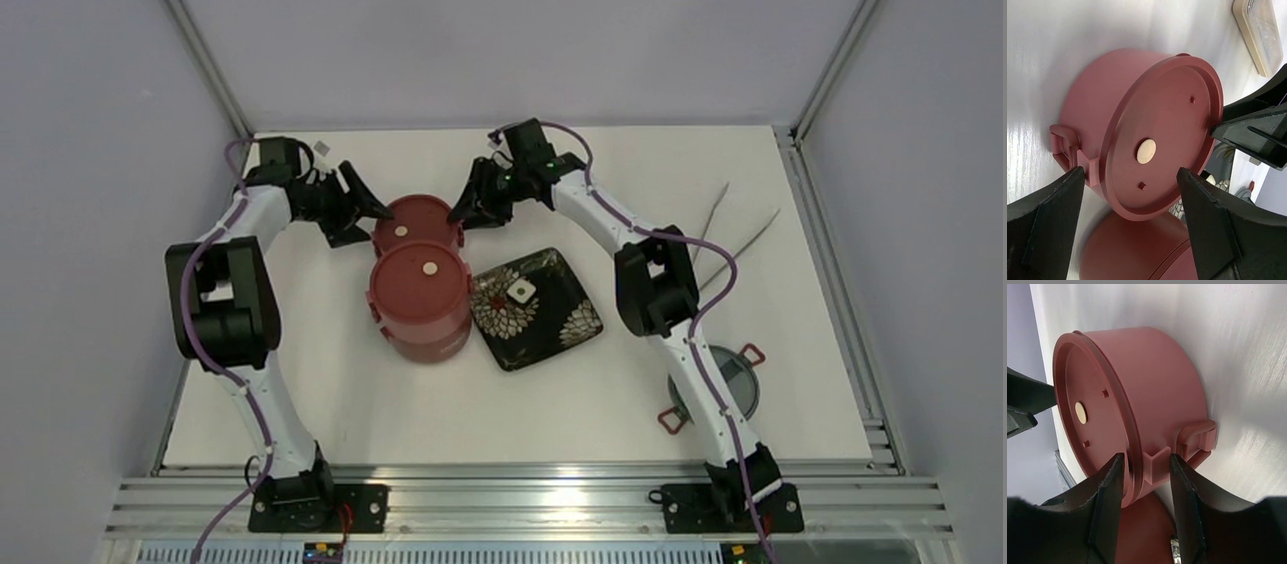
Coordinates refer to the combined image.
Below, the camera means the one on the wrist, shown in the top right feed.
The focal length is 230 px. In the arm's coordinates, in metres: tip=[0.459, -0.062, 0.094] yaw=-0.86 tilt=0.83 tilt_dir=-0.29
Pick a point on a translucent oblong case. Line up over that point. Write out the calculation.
Translucent oblong case: pixel (1259, 29)
Going straight down, the gripper lands at: (1115, 160)
Offset right in the image ≈ 0.294 m
Offset up in the image ≈ 0.089 m
Image right, in the arm's axes = (cos(yaw), sin(yaw)) = (cos(-0.86), sin(-0.86)) = (0.652, -0.758)
Image up, in the arm's axes = (-sin(yaw), cos(yaw)) = (0.758, 0.652)
Move = offset right × image right + offset up × image up = 0.294 × (0.652, -0.758) + 0.089 × (0.758, 0.652) = (0.259, -0.165) m
New position = tip + move = (0.459, -0.062) + (0.259, -0.165) = (0.718, -0.227) m
Length of the move = √(0.259² + (-0.165)²) = 0.307 m
Lined up before moving (within 0.02 m)? 0.307 ≥ 0.02, so no
